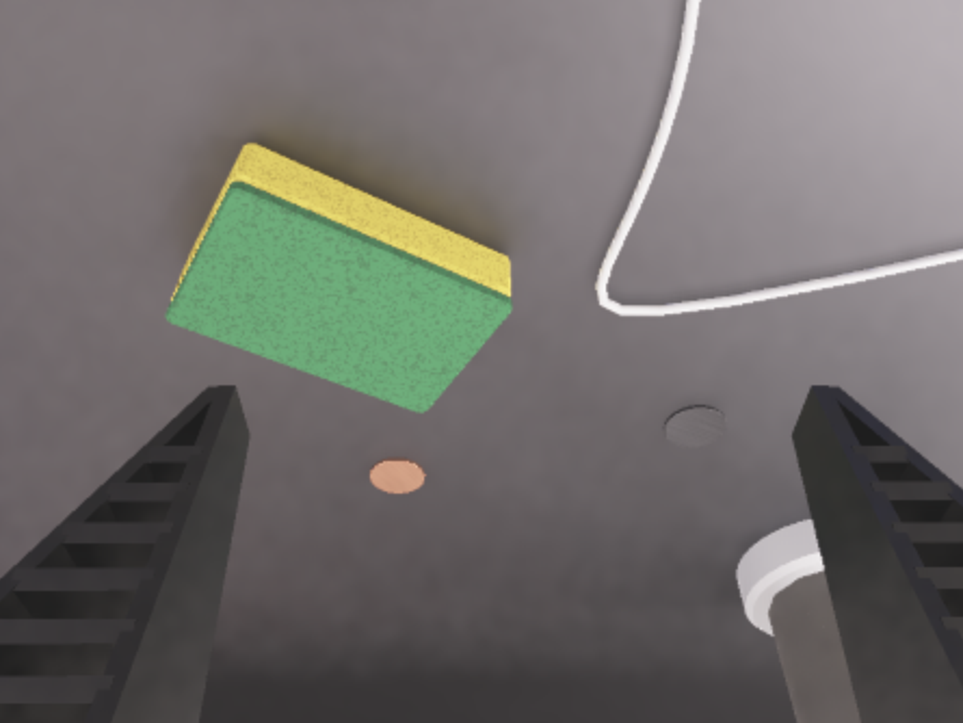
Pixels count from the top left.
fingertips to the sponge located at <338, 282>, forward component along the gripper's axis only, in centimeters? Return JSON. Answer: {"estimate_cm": 11.3}
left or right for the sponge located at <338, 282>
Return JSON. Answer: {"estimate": "left"}
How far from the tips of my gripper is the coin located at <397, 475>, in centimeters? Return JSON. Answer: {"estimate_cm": 26.2}
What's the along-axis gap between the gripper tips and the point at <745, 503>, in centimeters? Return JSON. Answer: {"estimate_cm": 13.7}
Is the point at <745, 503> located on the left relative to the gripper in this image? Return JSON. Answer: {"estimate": false}
